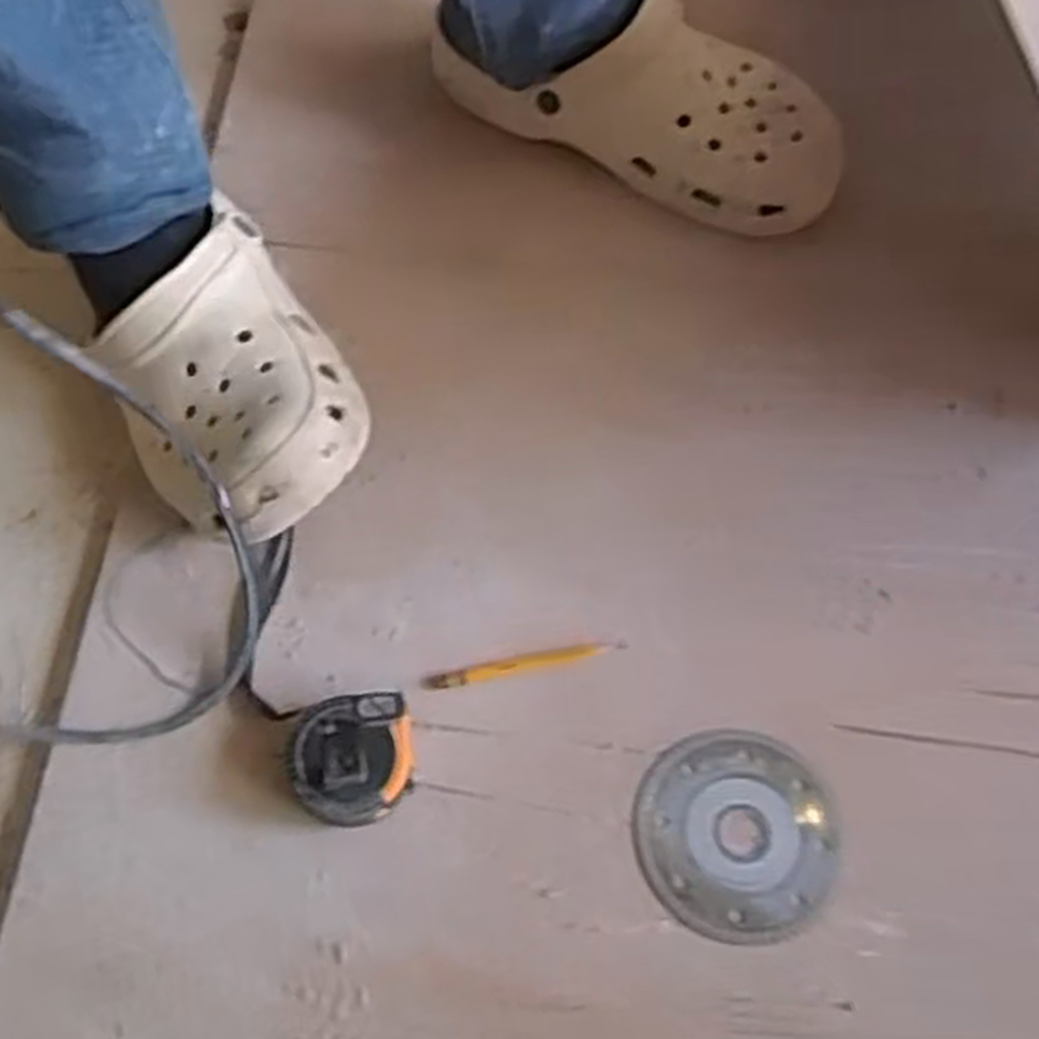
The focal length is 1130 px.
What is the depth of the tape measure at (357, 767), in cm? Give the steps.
Edges: (349, 694), (349, 827)
True size across the line of sight ≈ 6.4 cm
Size in pixels = 827 − 694 = 133 px
Distance from the camera = focal length × true size / size in pixels = 1130 × 6.4 / 133 = 54.4 cm
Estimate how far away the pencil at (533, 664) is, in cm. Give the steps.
Edges: (426, 686), (619, 643)
True size across the line of sight ≈ 10.1 cm
Size in pixels = √((619 − 426)² + (686 − 643)²) = 198 px
Distance from the camera = focal length × true size / size in pixels = 1130 × 10.1 / 198 = 57.6 cm
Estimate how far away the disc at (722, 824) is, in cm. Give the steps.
Edges: (734, 729), (734, 944)
True size across the line of sight ≈ 10.2 cm
Size in pixels = 944 − 729 = 215 px
Distance from the camera = focal length × true size / size in pixels = 1130 × 10.2 / 215 = 53.6 cm
